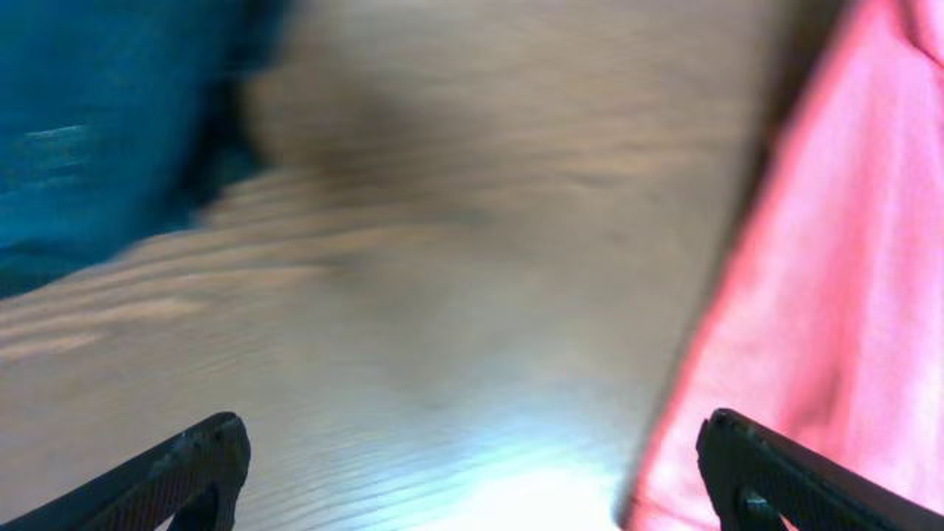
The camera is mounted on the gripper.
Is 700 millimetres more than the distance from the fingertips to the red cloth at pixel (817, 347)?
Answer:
yep
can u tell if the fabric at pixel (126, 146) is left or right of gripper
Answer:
left
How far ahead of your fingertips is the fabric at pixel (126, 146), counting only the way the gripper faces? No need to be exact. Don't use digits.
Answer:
one hundred thirty-two millimetres
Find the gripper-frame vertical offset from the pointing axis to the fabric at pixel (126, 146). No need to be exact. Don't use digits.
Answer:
twenty-nine millimetres up
